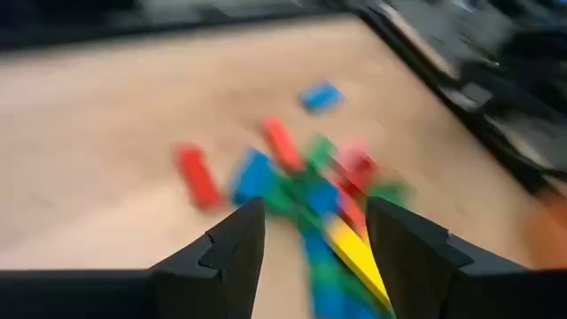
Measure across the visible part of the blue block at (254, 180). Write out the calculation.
Real size ≈ 3.7 cm
Endpoints: (238, 173), (269, 187)
Apparent size = sqrt((269 - 238)^2 + (187 - 173)^2) = 34 px
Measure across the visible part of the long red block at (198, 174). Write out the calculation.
Real size ≈ 2.5 cm
Endpoints: (185, 181), (207, 171)
Apparent size = sqrt((207 - 185)^2 + (181 - 171)^2) = 24 px
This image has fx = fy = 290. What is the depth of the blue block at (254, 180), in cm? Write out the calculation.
Depth = focal length * real size / apparent size = 290 * 3.7 / 34 = 31.6 cm
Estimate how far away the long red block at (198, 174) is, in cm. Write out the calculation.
Depth = focal length * real size / apparent size = 290 * 2.5 / 24 = 30.2 cm
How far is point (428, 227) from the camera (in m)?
0.077
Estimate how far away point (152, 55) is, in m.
0.384
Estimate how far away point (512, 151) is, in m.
0.596
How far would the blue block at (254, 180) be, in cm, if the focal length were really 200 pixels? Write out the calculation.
Depth = focal length * real size / apparent size = 200 * 3.7 / 34 = 21.8 cm
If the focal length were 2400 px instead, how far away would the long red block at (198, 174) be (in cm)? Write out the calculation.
Depth = focal length * real size / apparent size = 2400 * 2.5 / 24 = 250.0 cm
